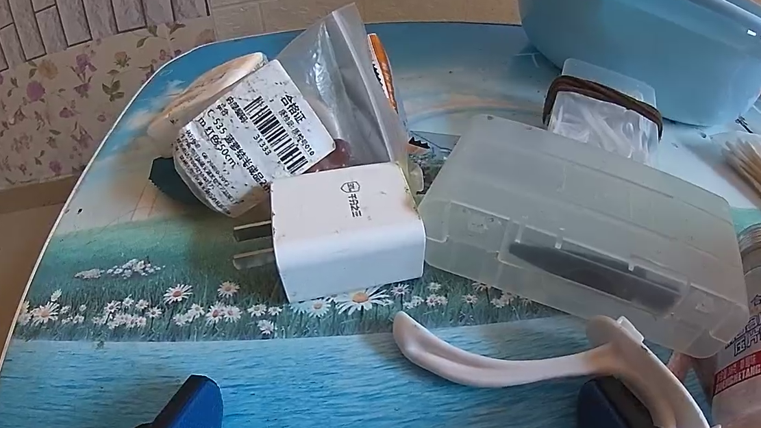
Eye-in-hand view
<question>Which border of the image, left or right, is farther from the labelled packet near (259, 134)?</question>
<answer>right</answer>
<question>With y growing downward, would a filter keeping objects whose y is smaller than the y of the labelled packet near (259, 134) keep the white charger?</question>
<answer>no</answer>
